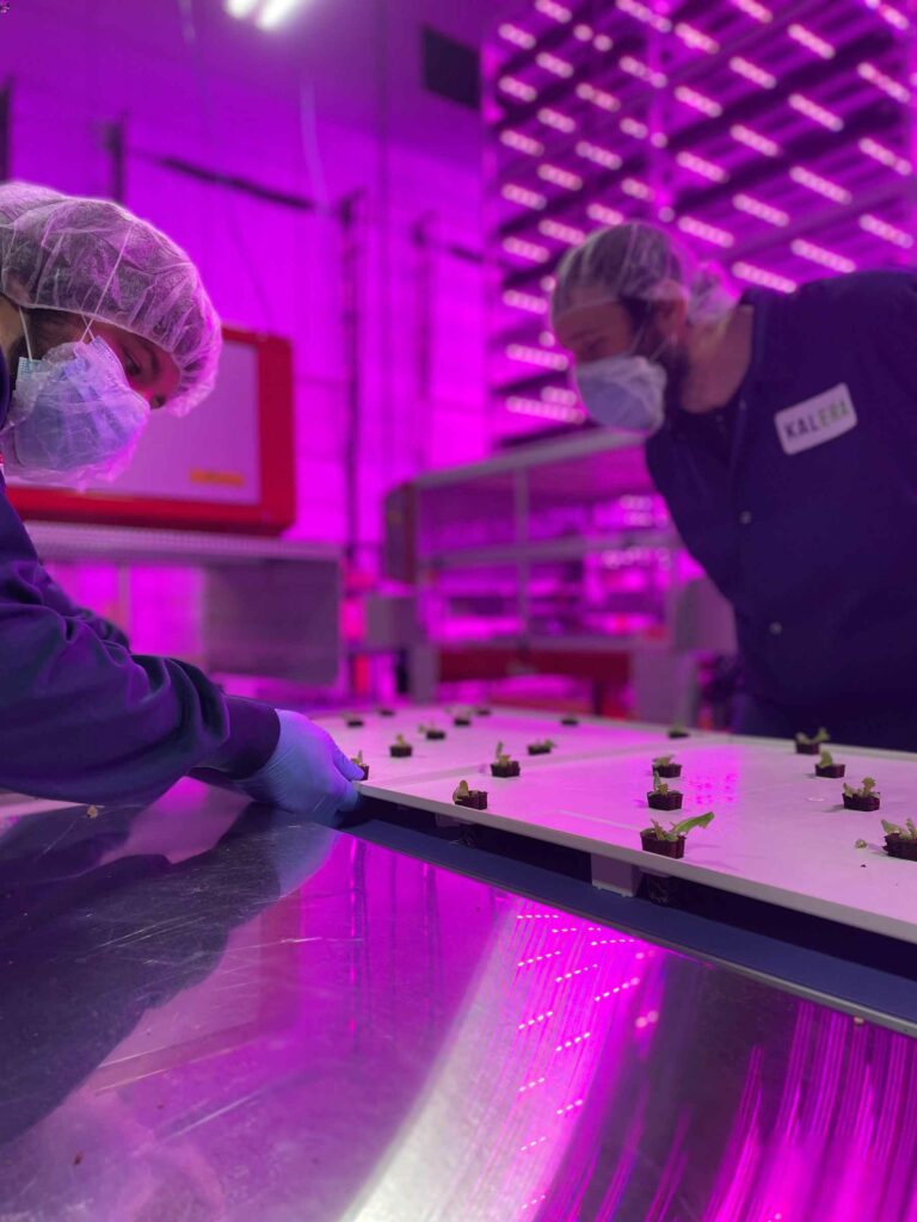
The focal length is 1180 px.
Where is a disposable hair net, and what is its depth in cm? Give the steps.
Location: (640, 272)
Edges: (559, 265), (727, 285)
Size in pixels = sqrt((727 - 559)**2 + (285 - 265)**2) = 169 px
Real size ~ 23.9 cm
Depth = focal length * real size / size in pixels = 1180 * 23.9 / 169 = 166.9 cm
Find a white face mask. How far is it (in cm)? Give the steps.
Location: (623, 393)
Edges: (576, 370), (664, 412)
Size in pixels = sqrt((664 - 576)**2 + (412 - 370)**2) = 98 px
Real size ~ 13.9 cm
Depth = focal length * real size / size in pixels = 1180 * 13.9 / 98 = 167.4 cm
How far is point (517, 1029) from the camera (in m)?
0.791
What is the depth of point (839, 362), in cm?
153.9
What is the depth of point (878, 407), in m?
1.510
